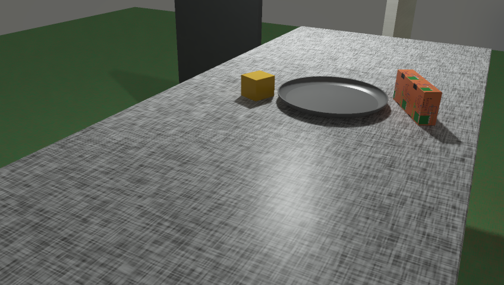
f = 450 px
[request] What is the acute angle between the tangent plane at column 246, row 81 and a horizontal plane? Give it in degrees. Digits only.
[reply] 90
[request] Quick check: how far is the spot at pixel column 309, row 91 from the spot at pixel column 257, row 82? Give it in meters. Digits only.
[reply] 0.131
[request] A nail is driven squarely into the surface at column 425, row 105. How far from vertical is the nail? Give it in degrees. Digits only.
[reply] 90
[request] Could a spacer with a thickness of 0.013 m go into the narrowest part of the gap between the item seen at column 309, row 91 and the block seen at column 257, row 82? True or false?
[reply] false
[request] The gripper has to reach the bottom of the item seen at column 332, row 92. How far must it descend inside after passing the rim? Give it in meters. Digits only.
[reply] 0.014
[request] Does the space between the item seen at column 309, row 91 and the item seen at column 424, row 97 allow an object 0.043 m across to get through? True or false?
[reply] false
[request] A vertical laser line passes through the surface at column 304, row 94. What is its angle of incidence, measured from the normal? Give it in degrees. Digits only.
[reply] 0
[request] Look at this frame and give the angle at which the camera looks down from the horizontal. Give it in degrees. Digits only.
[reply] 26
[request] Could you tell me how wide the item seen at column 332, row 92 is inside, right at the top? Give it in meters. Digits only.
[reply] 0.224
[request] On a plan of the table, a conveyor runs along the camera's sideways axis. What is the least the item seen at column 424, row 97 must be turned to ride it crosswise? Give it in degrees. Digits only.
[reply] 3
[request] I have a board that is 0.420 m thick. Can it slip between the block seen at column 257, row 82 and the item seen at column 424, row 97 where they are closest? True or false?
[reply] false
